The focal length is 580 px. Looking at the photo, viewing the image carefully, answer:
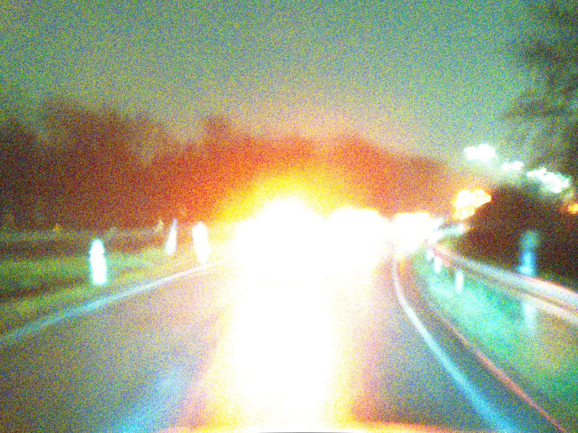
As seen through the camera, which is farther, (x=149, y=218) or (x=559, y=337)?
(x=149, y=218)

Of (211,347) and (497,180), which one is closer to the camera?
(211,347)

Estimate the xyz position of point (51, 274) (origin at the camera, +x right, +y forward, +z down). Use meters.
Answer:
(-6.13, 15.25, 1.44)

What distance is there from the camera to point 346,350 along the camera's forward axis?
6.52m

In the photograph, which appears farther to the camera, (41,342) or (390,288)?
(390,288)

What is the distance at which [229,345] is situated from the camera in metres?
6.68

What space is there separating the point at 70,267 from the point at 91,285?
4058 millimetres

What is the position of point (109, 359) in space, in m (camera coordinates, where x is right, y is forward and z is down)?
(-1.90, 6.23, 1.44)

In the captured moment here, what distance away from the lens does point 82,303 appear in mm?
9875

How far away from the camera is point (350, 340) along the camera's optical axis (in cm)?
705

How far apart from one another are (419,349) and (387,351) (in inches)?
15.7

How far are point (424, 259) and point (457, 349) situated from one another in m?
10.9

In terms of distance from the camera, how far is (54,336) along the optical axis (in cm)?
735

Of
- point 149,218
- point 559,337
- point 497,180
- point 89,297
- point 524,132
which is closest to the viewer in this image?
point 559,337

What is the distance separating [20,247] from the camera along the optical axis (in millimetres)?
25791

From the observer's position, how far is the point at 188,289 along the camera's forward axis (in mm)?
11596

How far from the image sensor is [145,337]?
7.19m

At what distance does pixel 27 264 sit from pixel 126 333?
10.2 m

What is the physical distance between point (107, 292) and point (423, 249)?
43.1 ft

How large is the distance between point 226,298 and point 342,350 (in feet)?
13.5

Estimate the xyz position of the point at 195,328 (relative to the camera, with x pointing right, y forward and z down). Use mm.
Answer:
(-1199, 7512, 1366)

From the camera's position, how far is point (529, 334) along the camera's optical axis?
22.1 feet

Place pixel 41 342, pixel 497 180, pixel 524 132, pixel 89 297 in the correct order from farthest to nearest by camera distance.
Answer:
1. pixel 524 132
2. pixel 497 180
3. pixel 89 297
4. pixel 41 342
